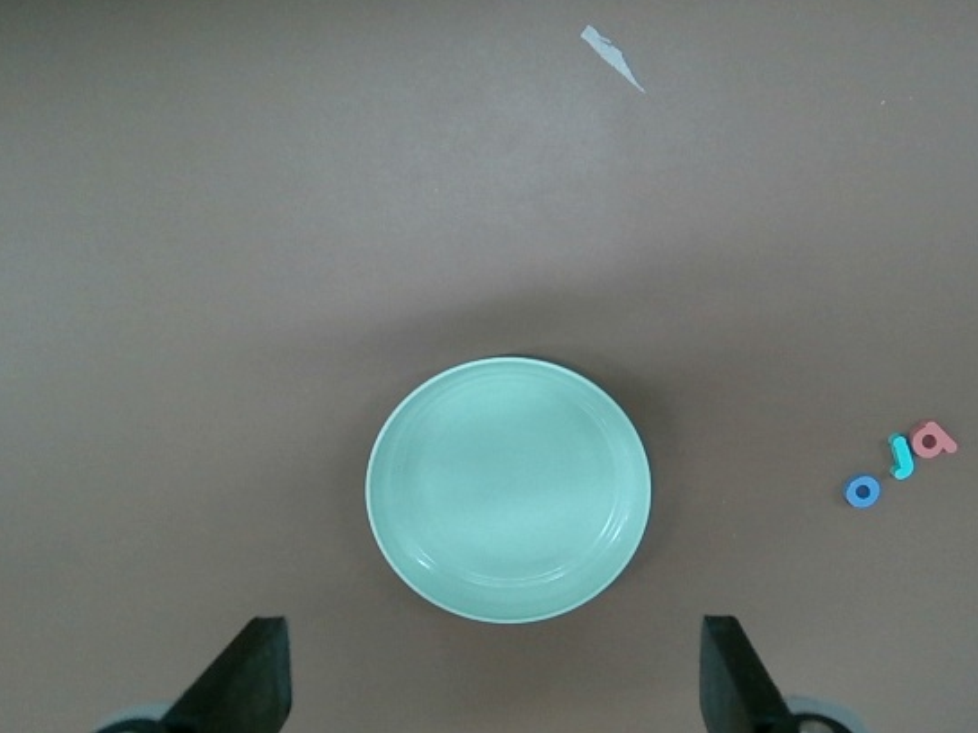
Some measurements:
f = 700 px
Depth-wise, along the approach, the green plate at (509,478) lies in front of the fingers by three hundred forty millimetres.
